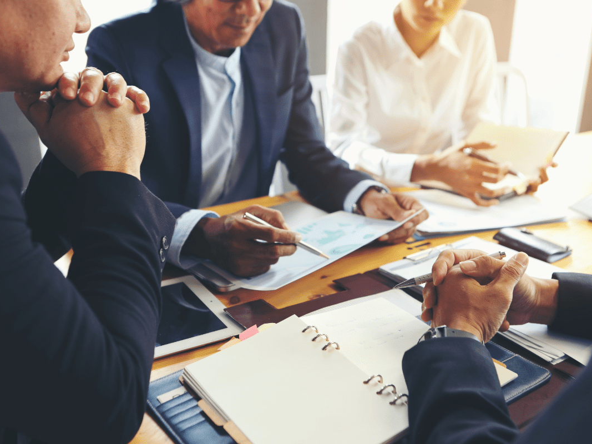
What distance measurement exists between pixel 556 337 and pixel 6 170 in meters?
0.79

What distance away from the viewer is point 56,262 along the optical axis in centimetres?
98

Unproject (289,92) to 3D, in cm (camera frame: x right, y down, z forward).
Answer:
(-2, -43, 155)

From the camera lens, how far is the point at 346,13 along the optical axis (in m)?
3.10

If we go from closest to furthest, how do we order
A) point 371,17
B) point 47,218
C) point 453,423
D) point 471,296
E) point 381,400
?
point 453,423
point 381,400
point 471,296
point 47,218
point 371,17

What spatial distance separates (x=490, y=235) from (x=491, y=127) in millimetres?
579

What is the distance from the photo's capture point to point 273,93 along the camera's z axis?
1495 mm

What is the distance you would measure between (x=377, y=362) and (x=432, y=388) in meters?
0.14

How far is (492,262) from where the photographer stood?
2.40ft

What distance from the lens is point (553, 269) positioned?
966mm

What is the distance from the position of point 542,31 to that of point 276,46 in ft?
11.7

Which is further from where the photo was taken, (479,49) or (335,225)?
(479,49)

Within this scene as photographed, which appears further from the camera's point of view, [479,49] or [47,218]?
[479,49]

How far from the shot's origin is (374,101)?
6.57ft

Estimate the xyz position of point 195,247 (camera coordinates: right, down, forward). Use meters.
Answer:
(-0.22, 0.06, 1.01)

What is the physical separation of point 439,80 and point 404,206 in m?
1.04

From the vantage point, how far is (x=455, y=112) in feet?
6.88

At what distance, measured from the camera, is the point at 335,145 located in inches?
75.9

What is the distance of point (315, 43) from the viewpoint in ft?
10.0

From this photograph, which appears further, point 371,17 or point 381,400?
point 371,17

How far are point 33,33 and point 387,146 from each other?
5.58 feet

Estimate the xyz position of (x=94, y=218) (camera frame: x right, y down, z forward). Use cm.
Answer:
(-24, 0, 55)

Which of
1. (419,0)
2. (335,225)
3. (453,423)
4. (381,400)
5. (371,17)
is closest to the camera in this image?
(453,423)
